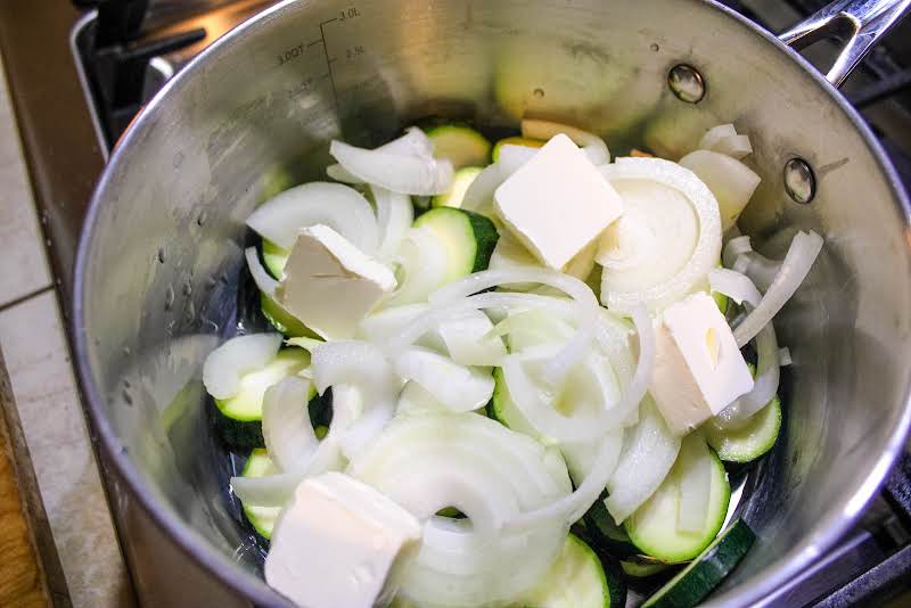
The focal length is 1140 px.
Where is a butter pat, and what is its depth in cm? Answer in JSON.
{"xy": [696, 363], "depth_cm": 36.4}
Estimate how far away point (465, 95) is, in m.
0.446
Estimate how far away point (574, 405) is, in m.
0.378
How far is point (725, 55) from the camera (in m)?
0.392
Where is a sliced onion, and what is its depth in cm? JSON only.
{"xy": [702, 245], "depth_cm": 39.5}
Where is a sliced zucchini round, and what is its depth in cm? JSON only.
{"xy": [669, 507], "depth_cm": 37.4}
